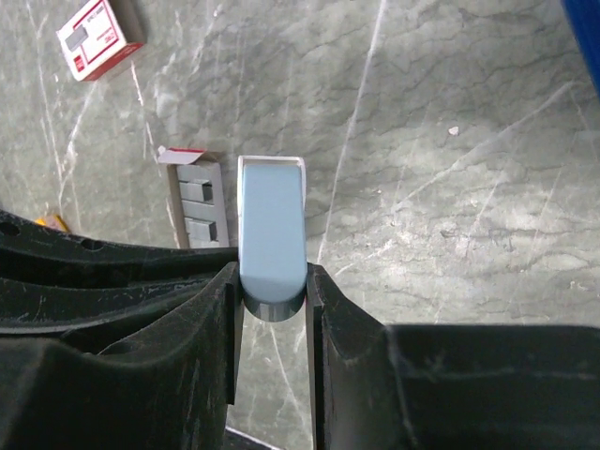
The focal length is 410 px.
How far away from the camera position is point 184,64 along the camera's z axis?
0.26 m

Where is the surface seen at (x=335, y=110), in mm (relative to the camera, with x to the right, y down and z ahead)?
(18, -60, 213)

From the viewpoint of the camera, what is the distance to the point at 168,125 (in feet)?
0.92

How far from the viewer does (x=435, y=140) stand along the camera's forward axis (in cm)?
19.2

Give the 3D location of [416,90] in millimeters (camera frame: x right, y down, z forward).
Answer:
(54, -62, 189)

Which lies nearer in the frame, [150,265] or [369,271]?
[150,265]

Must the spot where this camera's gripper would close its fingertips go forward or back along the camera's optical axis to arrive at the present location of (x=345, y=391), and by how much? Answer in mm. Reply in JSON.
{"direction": "back", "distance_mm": 98}

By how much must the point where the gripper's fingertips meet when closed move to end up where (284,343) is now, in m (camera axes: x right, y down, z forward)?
(-0.003, 0.068, 0.146)

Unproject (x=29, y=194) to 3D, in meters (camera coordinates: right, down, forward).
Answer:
(-0.291, -0.033, 0.429)

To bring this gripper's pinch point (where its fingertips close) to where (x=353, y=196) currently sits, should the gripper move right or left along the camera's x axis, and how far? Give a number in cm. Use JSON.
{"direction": "right", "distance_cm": 3.8}

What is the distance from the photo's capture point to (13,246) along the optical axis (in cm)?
16.3

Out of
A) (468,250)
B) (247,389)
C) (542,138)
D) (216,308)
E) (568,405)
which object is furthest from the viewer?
(247,389)

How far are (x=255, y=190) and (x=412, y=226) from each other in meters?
0.10

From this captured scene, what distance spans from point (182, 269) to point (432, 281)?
0.13 m

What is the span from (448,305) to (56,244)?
0.19 metres

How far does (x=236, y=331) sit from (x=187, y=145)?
0.612 feet

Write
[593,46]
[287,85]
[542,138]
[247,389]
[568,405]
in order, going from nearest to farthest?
[568,405] → [593,46] → [542,138] → [287,85] → [247,389]

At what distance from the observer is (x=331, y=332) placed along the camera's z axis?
8.3cm

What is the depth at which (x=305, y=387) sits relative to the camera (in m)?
0.30

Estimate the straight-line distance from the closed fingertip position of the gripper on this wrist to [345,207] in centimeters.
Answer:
9.2

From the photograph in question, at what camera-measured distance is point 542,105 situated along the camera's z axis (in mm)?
165

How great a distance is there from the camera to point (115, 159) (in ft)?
1.07

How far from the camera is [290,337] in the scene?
290mm

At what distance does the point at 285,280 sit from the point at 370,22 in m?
0.13

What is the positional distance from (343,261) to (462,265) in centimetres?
6.7

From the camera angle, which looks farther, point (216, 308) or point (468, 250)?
point (468, 250)

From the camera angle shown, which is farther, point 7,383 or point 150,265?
point 150,265
